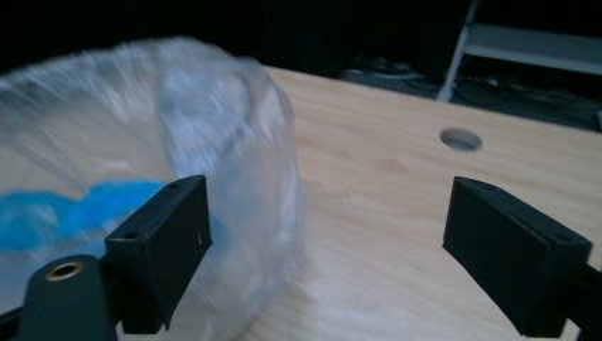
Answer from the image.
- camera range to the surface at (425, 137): 387 millimeters
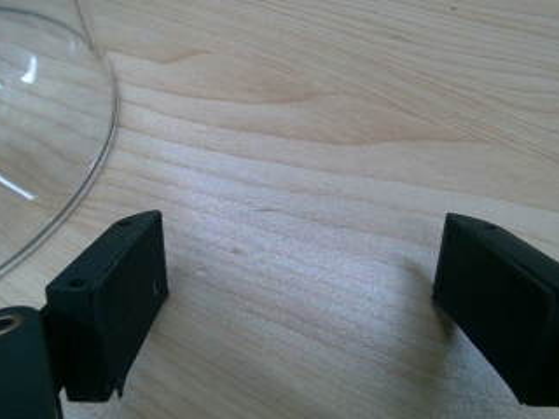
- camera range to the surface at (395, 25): 159 millimeters
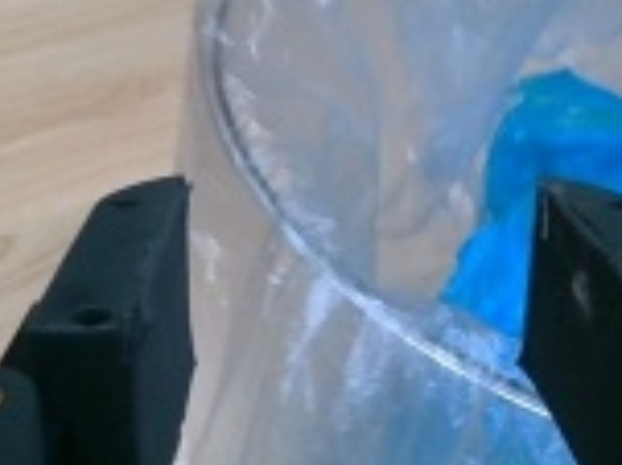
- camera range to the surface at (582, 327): 91 millimeters
